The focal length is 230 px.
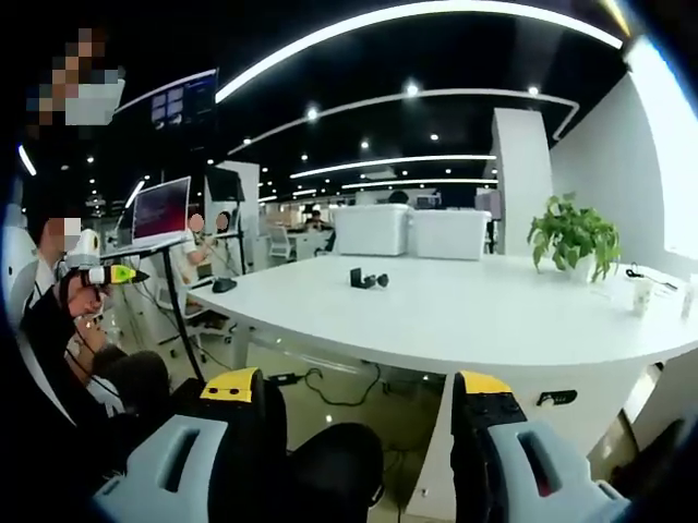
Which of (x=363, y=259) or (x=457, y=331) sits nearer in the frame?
(x=457, y=331)

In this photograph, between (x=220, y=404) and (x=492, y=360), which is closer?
(x=220, y=404)

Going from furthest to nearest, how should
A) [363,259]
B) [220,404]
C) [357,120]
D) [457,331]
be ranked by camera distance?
1. [357,120]
2. [363,259]
3. [457,331]
4. [220,404]

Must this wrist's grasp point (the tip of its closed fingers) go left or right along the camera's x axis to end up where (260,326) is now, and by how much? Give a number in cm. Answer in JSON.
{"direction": "left", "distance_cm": 22.1}

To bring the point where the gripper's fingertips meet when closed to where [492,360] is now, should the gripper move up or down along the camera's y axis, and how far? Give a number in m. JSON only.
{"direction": "down", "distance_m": 0.080}

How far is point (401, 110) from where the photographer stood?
3.257m

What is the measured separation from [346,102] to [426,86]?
3.971 feet

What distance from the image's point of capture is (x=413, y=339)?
1.141 ft

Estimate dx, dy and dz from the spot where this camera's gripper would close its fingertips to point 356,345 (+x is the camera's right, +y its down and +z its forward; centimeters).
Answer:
(-1.6, 7.4, 21.2)

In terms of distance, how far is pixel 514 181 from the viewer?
2368mm

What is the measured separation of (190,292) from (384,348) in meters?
0.678

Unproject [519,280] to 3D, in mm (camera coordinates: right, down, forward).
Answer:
(546, 61, 641)

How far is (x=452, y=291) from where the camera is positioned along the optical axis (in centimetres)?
58.7

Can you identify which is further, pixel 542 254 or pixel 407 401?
pixel 407 401

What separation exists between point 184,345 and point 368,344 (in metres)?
1.064

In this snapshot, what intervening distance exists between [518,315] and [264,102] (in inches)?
152.93

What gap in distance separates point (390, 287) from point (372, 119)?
4.014 metres

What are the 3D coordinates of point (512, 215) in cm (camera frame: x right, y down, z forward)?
(198.5, -61.6, 245.8)

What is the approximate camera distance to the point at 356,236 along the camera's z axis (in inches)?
50.36

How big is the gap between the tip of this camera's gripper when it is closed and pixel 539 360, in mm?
276

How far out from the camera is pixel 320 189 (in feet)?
17.733

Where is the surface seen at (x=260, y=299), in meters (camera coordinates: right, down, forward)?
(-0.264, 0.098, 0.568)

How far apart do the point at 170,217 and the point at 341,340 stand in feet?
2.802

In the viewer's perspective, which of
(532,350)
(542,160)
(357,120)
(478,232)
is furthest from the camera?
(357,120)

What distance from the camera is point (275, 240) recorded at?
3705 millimetres

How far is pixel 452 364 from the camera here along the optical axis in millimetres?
275

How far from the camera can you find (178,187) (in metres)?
0.685
